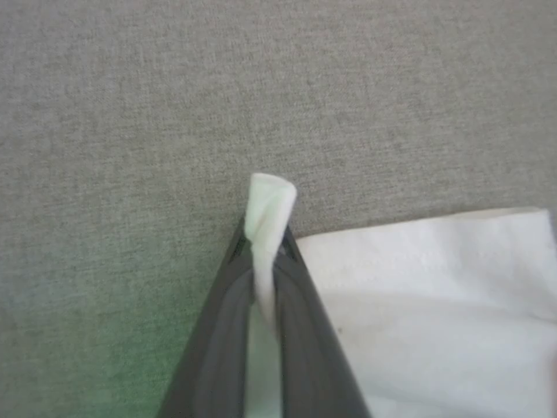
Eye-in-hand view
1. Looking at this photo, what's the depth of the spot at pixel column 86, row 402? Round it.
3 in.
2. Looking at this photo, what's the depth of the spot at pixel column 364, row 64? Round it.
4 in.
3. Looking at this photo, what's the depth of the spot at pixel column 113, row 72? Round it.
4 in.
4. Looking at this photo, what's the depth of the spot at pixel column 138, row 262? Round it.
3 in.
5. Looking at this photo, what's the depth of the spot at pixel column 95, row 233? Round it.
3 in.
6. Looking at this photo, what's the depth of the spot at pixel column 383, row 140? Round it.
4 in.
